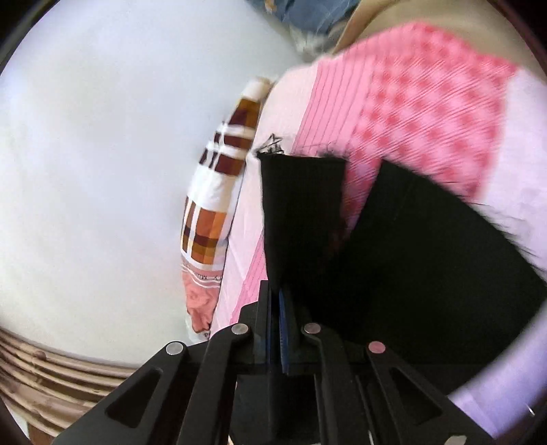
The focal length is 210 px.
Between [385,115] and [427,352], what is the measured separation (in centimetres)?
22.3

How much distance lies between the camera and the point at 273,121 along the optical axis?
41.3 cm

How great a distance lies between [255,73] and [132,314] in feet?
3.813

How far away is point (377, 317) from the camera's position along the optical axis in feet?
0.503

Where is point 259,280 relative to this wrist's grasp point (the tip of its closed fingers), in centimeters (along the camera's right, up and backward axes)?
(-2.6, -5.9, -28.1)

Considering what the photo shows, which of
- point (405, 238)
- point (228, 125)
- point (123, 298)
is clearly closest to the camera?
point (405, 238)

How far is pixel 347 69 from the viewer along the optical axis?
0.209 meters

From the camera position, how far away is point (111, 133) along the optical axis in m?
0.464

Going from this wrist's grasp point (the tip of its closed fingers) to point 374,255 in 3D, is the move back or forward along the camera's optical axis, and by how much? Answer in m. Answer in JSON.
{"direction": "forward", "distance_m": 0.038}

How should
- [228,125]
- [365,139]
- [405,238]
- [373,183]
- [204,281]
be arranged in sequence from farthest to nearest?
[204,281] > [228,125] > [365,139] > [373,183] > [405,238]

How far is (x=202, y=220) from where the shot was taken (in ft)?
1.908

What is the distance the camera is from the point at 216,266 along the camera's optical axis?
2.114 feet

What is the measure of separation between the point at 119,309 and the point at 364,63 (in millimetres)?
1213

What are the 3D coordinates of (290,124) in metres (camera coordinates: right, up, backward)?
(0.034, 0.196, -0.347)

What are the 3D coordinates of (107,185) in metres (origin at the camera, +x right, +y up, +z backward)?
(-0.551, 0.160, -0.539)

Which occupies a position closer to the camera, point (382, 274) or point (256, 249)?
point (382, 274)

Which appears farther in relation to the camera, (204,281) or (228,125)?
(204,281)

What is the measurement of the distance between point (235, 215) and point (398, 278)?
1.618ft

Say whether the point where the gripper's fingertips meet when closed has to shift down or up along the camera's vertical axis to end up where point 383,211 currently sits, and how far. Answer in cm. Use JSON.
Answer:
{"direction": "up", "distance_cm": 5.5}

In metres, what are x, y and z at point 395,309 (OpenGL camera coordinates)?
(0.101, -0.063, -0.142)

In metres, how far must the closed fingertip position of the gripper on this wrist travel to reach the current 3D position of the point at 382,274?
0.097

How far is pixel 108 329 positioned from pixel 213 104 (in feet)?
4.045

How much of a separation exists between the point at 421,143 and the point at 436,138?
0.017 meters

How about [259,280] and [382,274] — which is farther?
[259,280]

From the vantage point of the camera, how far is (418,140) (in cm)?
14.0

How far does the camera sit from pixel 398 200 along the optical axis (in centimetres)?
15.3

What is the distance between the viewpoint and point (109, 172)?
20.58 inches
